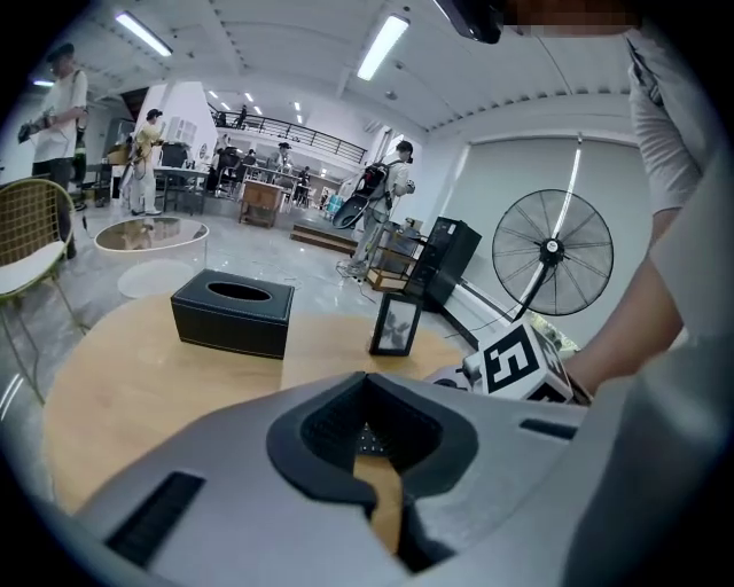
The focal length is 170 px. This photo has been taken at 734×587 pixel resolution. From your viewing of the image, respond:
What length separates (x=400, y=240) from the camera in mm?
2183

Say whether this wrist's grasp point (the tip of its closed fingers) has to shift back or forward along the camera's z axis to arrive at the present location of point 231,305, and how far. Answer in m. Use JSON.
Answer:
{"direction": "forward", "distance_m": 0.130}

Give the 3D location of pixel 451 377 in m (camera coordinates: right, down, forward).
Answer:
(0.120, 0.121, 0.201)

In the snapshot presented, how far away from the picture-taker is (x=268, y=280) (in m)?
1.462

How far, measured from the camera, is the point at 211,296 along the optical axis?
23.6 cm

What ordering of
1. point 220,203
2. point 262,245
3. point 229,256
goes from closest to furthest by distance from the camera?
1. point 229,256
2. point 262,245
3. point 220,203

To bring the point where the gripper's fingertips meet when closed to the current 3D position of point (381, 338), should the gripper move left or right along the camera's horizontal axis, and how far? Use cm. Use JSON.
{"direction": "right", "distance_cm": 3.9}

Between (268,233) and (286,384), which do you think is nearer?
(286,384)

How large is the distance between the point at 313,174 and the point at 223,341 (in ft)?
16.605

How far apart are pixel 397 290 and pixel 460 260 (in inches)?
34.08

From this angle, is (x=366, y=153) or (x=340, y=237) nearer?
(x=340, y=237)

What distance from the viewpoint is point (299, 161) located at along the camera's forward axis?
3855 mm

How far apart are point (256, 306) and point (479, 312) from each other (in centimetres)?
199.2

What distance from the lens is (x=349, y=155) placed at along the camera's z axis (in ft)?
13.251

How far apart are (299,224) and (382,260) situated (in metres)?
2.161

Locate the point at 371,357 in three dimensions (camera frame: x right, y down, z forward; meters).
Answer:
(0.021, 0.166, 0.397)

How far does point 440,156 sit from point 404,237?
2.145 m

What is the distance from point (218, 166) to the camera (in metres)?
2.799

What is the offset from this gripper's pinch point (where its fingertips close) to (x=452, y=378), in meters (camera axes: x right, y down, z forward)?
(0.112, 0.068, 0.089)

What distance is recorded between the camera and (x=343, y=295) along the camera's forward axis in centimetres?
171.4

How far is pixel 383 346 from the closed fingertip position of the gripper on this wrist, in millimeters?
319

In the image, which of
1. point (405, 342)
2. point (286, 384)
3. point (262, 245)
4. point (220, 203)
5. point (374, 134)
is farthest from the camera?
point (374, 134)

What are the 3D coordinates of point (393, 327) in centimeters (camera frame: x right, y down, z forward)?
(7.9, 9.8, 41.6)

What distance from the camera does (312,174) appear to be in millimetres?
4074

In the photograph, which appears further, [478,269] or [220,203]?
[220,203]

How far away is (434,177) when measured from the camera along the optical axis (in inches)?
107.95

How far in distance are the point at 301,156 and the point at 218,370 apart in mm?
5296
